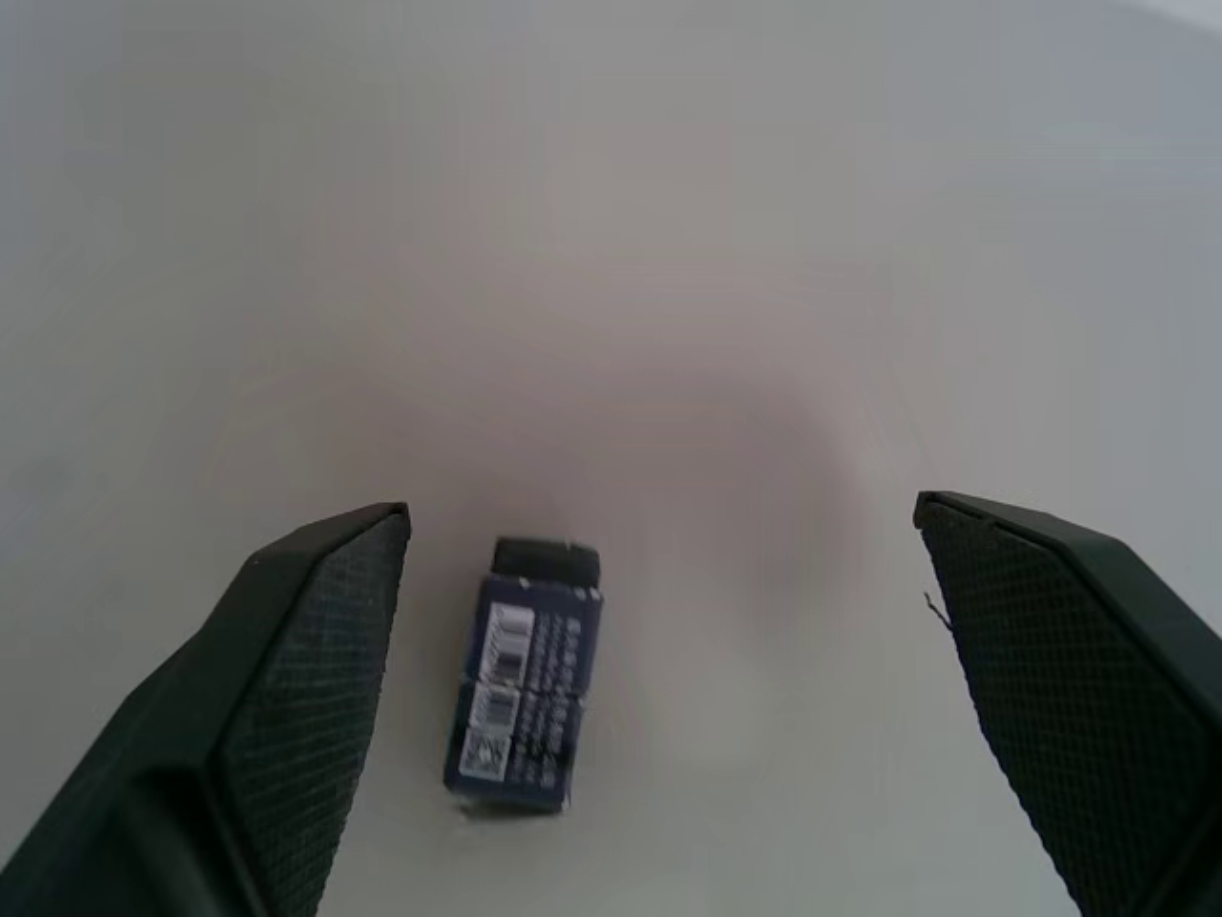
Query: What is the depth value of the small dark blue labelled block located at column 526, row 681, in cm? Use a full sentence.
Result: In this image, the depth of the small dark blue labelled block located at column 526, row 681 is roughly 9.2 cm.
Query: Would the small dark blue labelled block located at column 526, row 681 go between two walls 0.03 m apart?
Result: Yes
